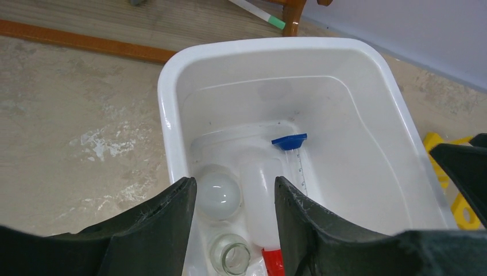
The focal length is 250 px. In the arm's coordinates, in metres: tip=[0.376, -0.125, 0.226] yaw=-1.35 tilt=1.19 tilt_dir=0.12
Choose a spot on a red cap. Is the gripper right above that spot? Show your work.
Red cap: at (273, 256)
Spot straight below the gripper: (204, 205)
Error right in the picture ≈ 0.085 m
Error up in the picture ≈ -0.060 m
Picture right, in the arm's axes = (cos(yaw), sin(yaw)) = (cos(-1.35), sin(-1.35)) = (0.219, -0.976)
Picture up, in the arm's axes = (-sin(yaw), cos(yaw)) = (0.976, 0.219)
Move = error right × picture right + error up × picture up = 0.085 × (0.219, -0.976) + (-0.060) × (0.976, 0.219) = (-0.040, -0.096) m
Goal = tip + move = (0.376, -0.125) + (-0.040, -0.096) = (0.336, -0.221) m
Distance to move = √((-0.040)² + (-0.096)²) = 0.104 m
Lined up (within 0.02 m)? 0.104 ≥ 0.02, so no
